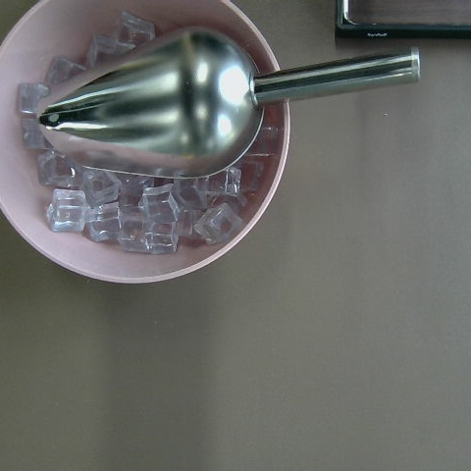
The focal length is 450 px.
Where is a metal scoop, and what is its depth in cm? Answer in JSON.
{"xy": [173, 110], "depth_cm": 27.5}
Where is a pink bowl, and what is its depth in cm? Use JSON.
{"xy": [58, 26], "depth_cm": 30.9}
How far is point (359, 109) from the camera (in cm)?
38.2
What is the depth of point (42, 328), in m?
0.389
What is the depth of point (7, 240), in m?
0.390
